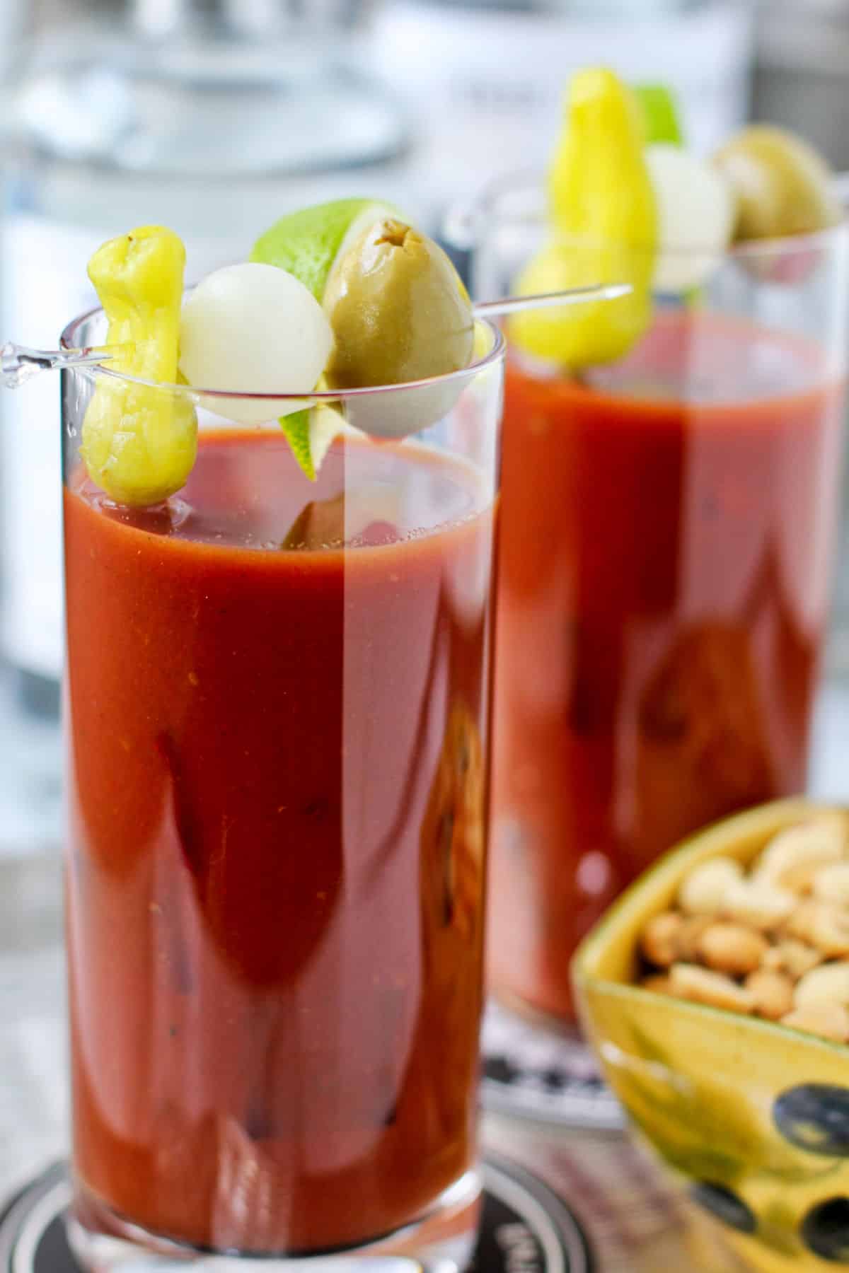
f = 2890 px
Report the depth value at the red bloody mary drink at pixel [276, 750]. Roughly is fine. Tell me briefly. 44 cm.
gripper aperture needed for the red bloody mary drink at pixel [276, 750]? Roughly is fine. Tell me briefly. About 6 cm across.
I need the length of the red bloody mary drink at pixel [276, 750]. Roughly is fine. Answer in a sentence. I'd put the red bloody mary drink at pixel [276, 750] at 16 cm.
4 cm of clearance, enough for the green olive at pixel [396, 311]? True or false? true
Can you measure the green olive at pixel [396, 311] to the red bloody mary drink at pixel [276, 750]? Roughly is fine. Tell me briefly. Straight line: 7 cm.
